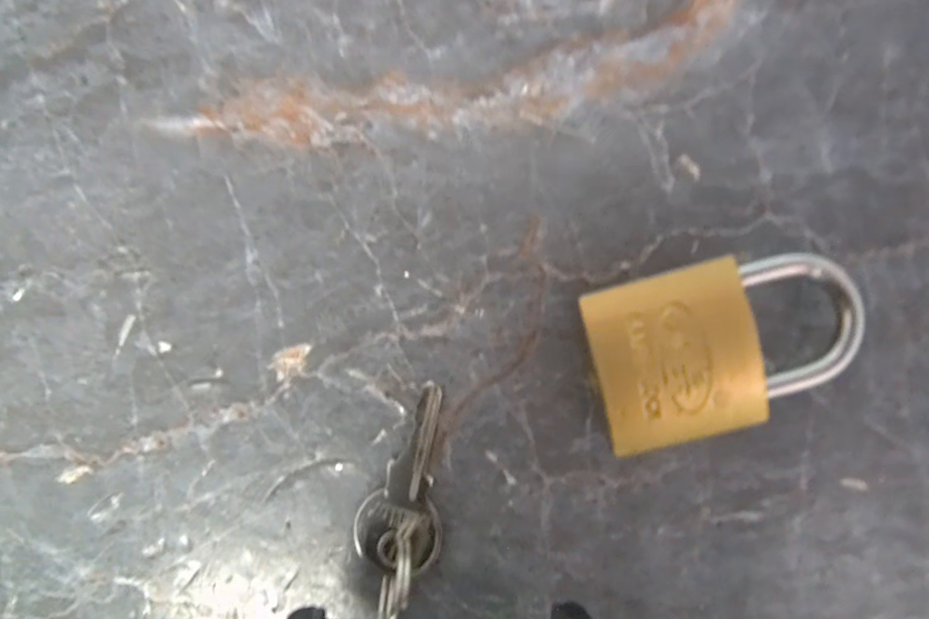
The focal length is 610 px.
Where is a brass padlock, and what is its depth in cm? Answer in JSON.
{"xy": [671, 328], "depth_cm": 9.2}
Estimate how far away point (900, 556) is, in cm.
10.1
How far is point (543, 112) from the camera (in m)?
0.103
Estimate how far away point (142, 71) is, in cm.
10.9
